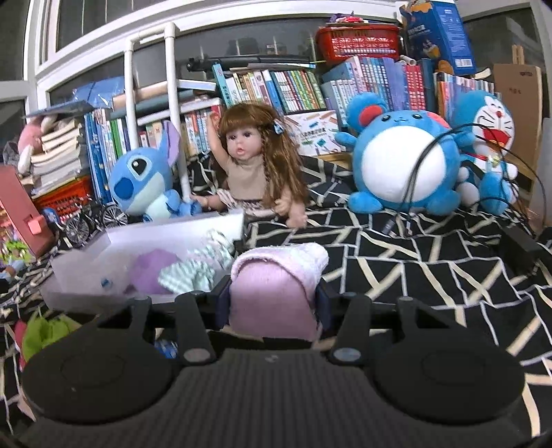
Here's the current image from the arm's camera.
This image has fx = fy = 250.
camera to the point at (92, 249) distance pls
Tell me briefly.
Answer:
I'd estimate 39.2cm.
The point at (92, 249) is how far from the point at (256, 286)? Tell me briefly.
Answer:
approx 42.7cm
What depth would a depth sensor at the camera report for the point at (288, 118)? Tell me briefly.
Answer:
It's about 51.2cm away.
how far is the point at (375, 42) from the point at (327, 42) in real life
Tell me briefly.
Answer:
roughly 12.0cm
